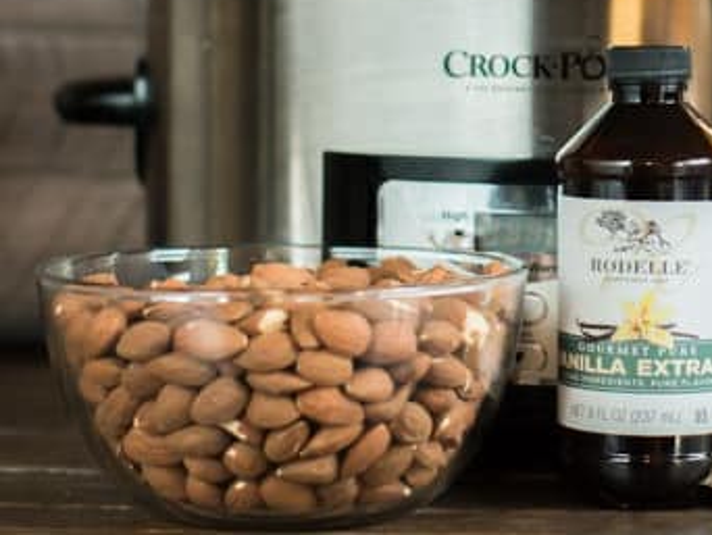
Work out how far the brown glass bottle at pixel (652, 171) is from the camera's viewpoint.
The camera is 918 mm from the brown glass bottle at pixel (652, 171).
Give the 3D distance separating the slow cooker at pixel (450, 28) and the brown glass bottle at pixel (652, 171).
Around 108 mm.
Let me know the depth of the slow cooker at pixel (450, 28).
Close to 988 mm.
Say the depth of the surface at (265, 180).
About 1026 mm from the camera.
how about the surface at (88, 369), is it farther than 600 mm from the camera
yes
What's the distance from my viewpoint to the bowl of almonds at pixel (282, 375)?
878 mm or so.
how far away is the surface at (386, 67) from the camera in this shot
Roughly 996 mm.
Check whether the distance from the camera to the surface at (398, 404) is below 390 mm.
no
